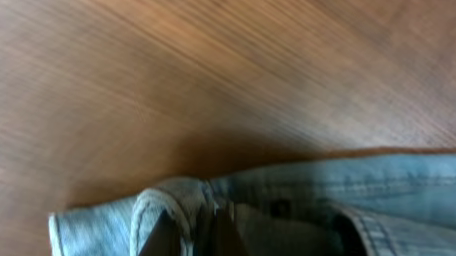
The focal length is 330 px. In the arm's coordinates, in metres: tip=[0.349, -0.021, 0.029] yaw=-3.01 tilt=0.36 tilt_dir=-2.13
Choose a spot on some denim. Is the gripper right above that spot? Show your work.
Denim: at (423, 208)
Where the gripper would land: (173, 172)
Gap right in the picture ≈ 0.120 m
Gap up in the picture ≈ -0.023 m
Picture right, in the arm's axes = (cos(yaw), sin(yaw)) = (cos(-3.01), sin(-3.01)) = (-0.991, -0.131)
Picture up, in the arm's axes = (-sin(yaw), cos(yaw)) = (0.131, -0.991)
Move = gap right * picture right + gap up * picture up = 0.120 * (-0.991, -0.131) + (-0.023) * (0.131, -0.991) = (-0.122, 0.007) m
Goal = tip + move = (0.349, -0.021) + (-0.122, 0.007) = (0.227, -0.014) m
Length of the move = sqrt((-0.122)^2 + 0.007^2) = 0.122 m
Lined up (within 0.02 m)? 0.122 >= 0.02, so no
